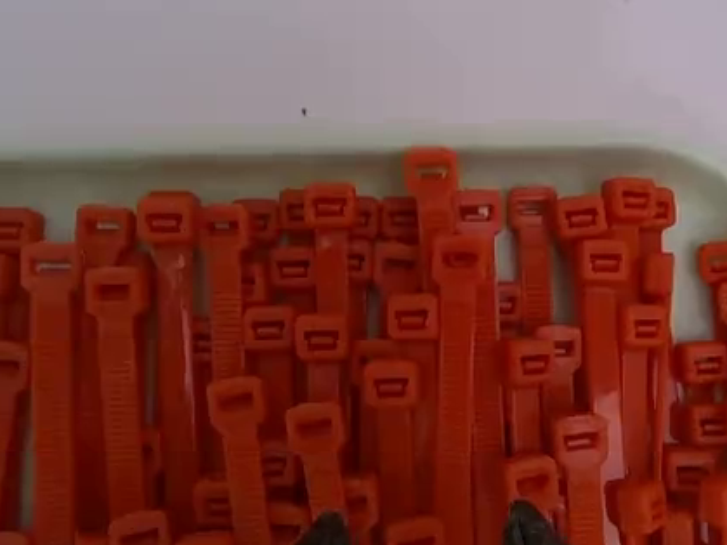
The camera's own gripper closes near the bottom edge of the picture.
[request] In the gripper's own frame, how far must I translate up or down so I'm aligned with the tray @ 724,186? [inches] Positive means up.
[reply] 1.3
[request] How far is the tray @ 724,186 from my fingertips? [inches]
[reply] 3.6
